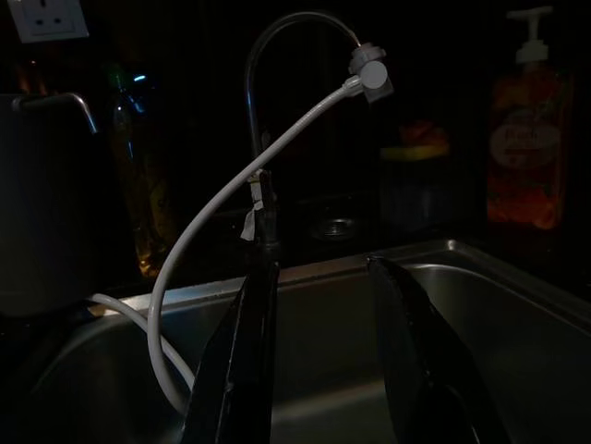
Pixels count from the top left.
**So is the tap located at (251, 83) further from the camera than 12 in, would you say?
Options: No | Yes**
Yes

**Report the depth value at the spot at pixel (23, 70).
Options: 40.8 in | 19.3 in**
19.3 in

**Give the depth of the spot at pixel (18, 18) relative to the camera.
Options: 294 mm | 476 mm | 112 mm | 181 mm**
476 mm

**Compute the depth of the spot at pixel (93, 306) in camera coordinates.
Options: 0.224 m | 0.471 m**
0.471 m

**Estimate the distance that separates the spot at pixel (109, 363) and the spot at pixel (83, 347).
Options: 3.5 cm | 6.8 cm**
3.5 cm

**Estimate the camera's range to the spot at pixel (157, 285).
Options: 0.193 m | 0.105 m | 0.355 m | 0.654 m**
0.355 m

